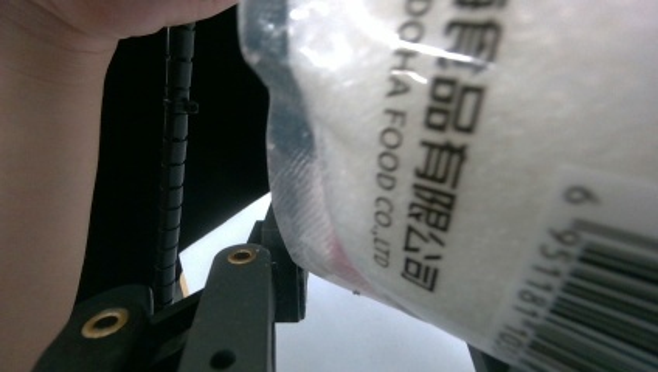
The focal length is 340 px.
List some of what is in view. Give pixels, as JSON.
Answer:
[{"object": "bag", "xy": [480, 140]}]

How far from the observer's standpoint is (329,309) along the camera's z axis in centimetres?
26.4

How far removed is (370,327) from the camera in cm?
24.0

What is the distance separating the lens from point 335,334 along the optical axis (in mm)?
246

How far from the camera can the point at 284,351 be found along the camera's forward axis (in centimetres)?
25.2

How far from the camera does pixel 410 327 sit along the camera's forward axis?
0.748 feet

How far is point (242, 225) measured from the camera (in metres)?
0.383

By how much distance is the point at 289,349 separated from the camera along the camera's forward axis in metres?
0.252
